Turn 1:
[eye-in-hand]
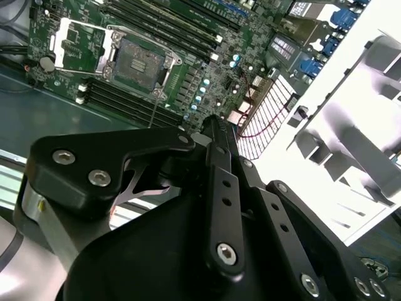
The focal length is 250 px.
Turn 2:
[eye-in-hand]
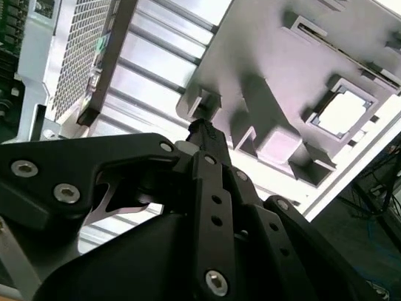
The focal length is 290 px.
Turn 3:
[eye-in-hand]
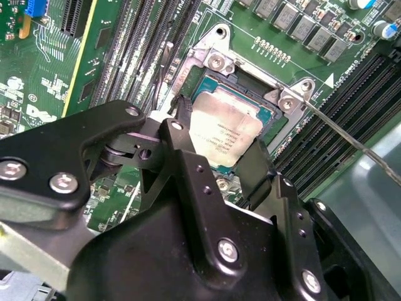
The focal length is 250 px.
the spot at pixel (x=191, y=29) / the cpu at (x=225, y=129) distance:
0.06 metres
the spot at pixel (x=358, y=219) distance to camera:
0.15 metres
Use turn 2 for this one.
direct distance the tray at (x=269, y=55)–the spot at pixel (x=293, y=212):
0.25 metres
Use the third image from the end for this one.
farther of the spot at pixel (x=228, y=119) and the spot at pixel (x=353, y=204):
the spot at pixel (x=353, y=204)
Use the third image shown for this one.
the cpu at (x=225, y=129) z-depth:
0.15 metres
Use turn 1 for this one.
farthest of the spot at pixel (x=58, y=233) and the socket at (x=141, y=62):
the socket at (x=141, y=62)
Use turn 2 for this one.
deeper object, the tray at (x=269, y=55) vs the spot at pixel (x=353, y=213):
the spot at pixel (x=353, y=213)
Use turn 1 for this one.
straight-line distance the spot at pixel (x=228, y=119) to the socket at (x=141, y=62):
0.14 metres
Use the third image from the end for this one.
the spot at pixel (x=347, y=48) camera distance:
0.18 metres
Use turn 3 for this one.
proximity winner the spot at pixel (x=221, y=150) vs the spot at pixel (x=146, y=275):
the spot at pixel (x=146, y=275)
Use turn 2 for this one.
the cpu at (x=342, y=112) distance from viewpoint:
0.35 metres
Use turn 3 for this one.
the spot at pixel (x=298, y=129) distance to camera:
0.15 metres
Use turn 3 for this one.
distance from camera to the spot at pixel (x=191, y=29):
0.13 metres
